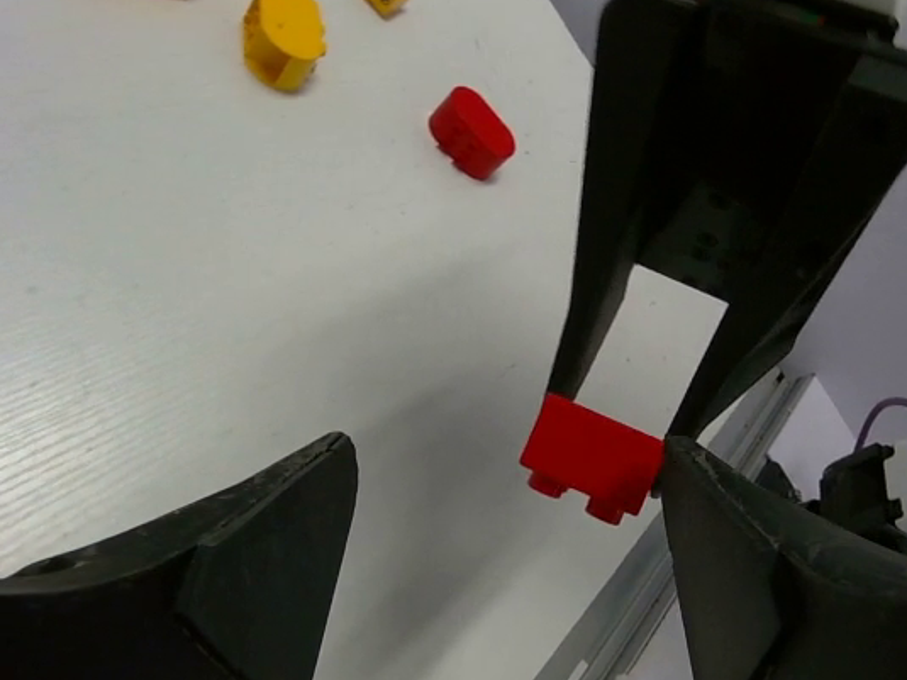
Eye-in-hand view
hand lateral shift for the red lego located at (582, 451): 1.9 cm to the right.
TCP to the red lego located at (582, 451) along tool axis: 1.2 cm.
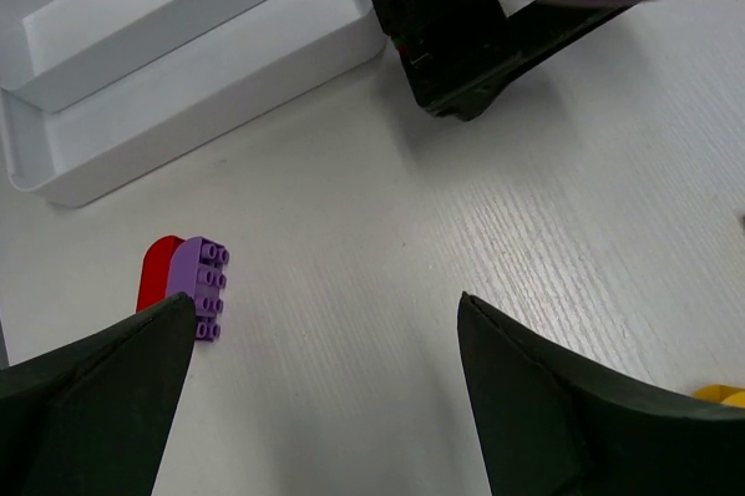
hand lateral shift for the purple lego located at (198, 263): 8.4 cm to the left.
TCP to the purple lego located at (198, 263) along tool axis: 9.8 cm.
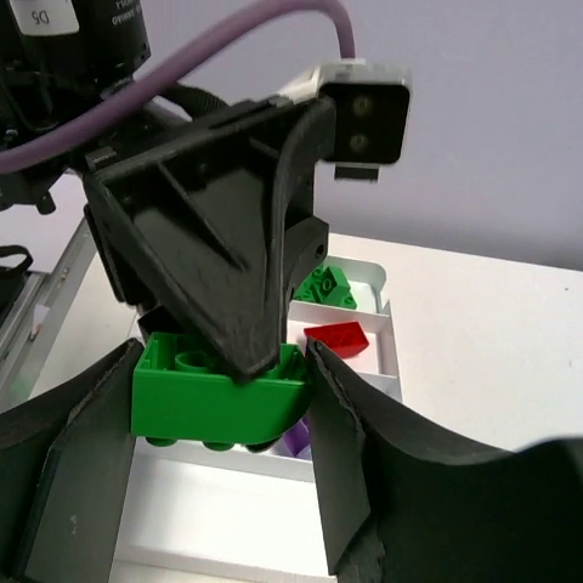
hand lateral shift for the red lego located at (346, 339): 11.0 cm to the right.
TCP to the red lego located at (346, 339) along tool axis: 19.9 cm.
